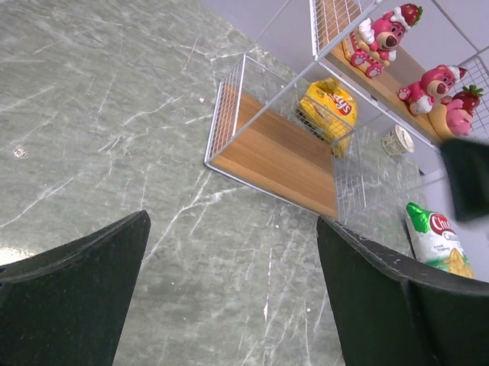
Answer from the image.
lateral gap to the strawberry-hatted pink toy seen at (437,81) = Right by 0.227 meters.
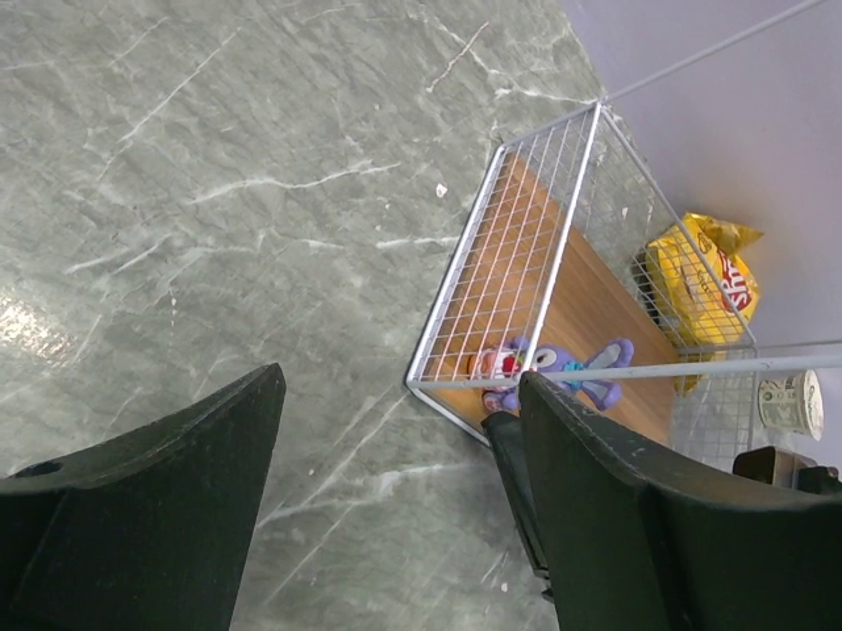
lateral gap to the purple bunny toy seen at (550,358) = Right by 0.080 meters.
